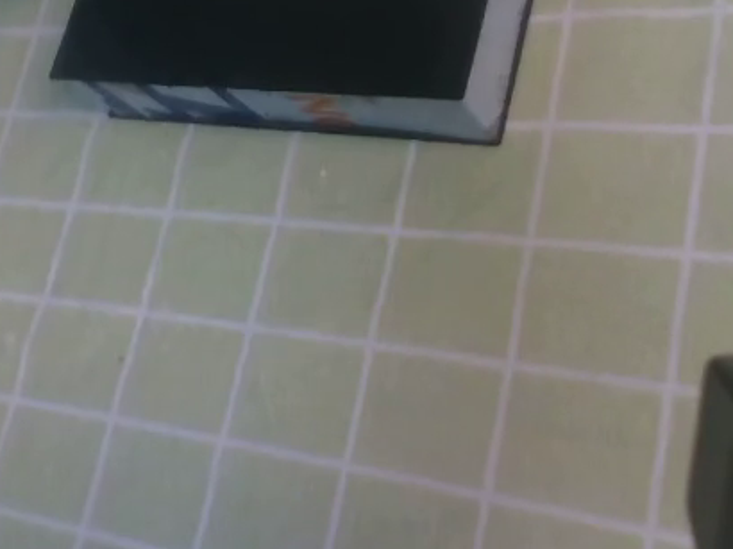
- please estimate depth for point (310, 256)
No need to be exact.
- 39 cm.
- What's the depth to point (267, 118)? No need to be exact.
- 40 cm.
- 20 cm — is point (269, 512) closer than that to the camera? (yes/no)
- No.
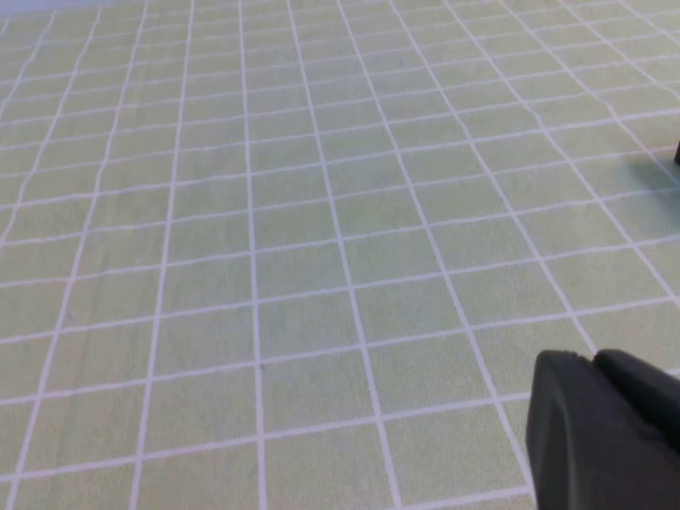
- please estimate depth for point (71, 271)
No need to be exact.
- 37 cm.
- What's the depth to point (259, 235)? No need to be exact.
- 38 cm.
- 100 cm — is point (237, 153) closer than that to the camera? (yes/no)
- Yes.
